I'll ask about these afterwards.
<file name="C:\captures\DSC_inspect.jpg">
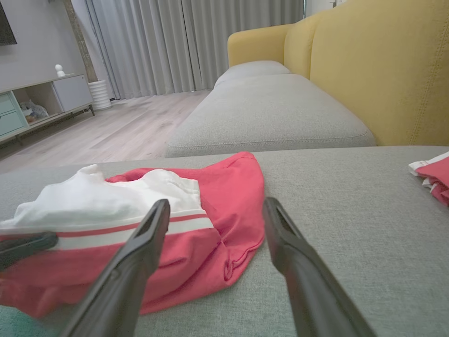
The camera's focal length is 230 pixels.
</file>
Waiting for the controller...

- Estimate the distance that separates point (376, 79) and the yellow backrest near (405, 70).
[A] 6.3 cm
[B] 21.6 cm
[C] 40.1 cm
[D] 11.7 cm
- D
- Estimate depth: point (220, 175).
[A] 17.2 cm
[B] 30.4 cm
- B
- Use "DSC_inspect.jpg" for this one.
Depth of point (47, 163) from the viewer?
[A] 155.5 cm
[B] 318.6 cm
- A
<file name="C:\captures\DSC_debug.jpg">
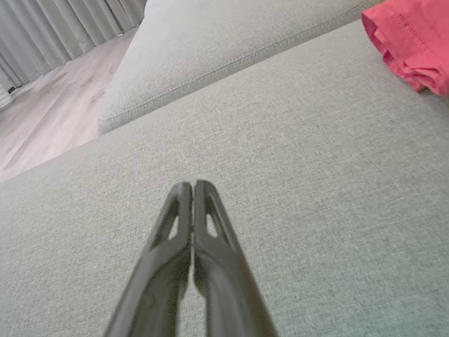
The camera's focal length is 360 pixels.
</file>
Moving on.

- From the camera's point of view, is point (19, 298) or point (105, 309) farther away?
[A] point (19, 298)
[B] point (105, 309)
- A
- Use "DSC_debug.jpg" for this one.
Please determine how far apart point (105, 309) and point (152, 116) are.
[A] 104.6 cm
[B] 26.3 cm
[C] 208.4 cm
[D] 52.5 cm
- B
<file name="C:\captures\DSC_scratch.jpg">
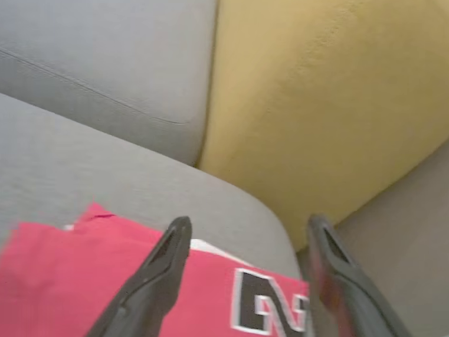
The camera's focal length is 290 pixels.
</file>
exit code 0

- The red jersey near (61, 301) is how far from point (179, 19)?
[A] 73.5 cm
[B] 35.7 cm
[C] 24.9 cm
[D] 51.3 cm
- A
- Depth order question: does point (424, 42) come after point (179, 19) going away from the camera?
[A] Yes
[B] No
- B
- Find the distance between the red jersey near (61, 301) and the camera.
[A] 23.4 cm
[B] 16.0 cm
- B
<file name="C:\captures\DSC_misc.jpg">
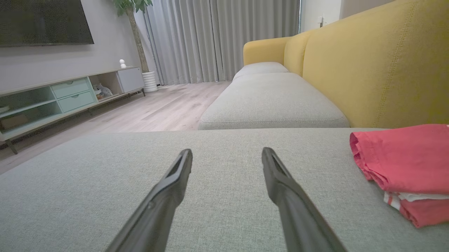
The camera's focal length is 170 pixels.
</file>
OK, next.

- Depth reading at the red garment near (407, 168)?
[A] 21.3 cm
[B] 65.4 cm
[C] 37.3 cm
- A
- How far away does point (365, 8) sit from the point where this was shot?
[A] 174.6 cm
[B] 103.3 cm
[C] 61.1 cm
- B
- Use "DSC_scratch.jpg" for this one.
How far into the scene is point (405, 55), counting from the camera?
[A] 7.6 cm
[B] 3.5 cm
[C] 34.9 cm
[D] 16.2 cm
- C
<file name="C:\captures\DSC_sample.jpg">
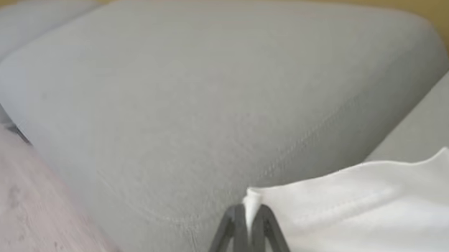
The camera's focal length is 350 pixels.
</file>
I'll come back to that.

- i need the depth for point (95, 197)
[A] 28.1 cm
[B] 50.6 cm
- B
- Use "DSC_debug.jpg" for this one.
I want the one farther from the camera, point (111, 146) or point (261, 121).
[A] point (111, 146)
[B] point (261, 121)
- A
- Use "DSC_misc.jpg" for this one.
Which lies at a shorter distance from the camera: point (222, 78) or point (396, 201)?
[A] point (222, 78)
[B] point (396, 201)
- B
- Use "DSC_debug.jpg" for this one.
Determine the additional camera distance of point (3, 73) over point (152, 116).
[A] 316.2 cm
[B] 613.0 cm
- A
